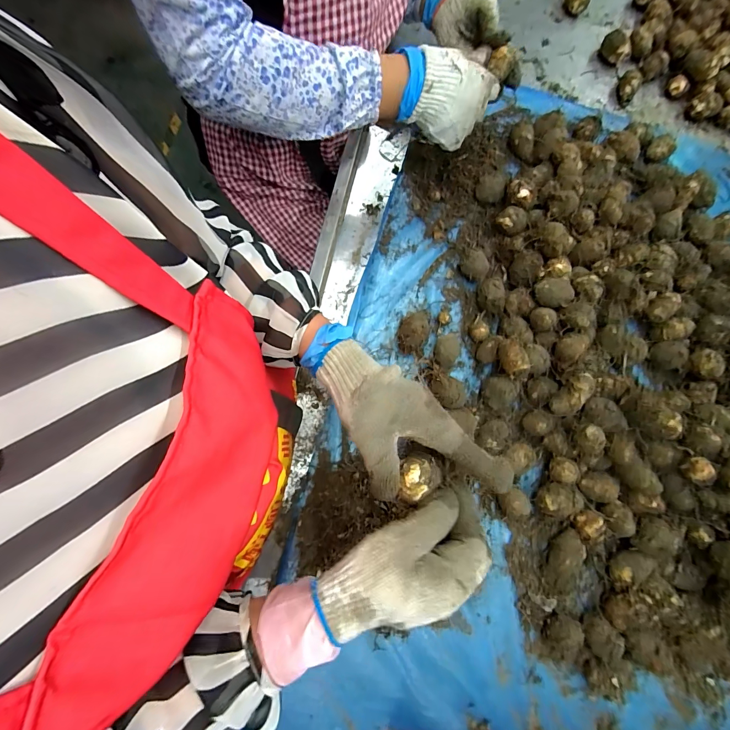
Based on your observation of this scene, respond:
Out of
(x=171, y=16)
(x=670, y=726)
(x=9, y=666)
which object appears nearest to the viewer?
(x=9, y=666)

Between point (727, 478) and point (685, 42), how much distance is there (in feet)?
2.300

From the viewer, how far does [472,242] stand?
20.69 inches

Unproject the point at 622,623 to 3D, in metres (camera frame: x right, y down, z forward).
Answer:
(0.309, 0.311, 0.416)

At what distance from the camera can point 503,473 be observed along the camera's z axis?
27.6 cm

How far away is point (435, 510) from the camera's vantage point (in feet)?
0.903

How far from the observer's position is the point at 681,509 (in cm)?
42.5

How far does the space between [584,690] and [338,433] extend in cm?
44.3

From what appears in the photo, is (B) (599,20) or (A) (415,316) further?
(B) (599,20)

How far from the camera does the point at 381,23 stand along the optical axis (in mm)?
426

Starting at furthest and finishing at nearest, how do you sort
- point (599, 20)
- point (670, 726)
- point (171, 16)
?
point (599, 20) > point (670, 726) > point (171, 16)

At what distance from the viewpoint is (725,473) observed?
393 mm

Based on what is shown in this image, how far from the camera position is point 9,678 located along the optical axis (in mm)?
139

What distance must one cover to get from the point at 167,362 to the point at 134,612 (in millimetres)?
135

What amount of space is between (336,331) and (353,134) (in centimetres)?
39.7

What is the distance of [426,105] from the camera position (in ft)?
1.322

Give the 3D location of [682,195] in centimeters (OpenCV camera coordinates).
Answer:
(48.2, -25.7, 52.7)

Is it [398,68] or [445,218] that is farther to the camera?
[445,218]

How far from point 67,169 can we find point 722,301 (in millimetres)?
706

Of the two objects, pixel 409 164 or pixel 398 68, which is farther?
pixel 409 164

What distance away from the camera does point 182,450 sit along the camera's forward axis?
0.187 m

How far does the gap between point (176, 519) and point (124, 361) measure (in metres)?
0.093

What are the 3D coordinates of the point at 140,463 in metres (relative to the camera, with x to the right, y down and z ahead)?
(-0.119, 0.052, 0.184)
